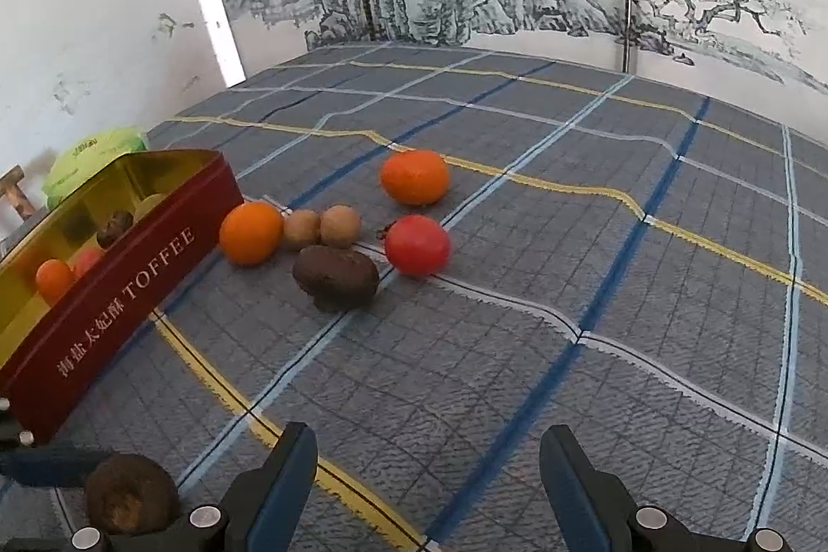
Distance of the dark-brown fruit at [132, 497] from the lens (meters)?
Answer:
Around 0.125 meters.
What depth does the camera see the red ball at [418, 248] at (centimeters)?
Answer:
20.5 centimeters or so.
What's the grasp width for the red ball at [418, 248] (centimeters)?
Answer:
It's about 3.2 centimeters across.
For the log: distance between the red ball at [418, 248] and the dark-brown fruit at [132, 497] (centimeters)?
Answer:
Around 16.6 centimeters, point to point.
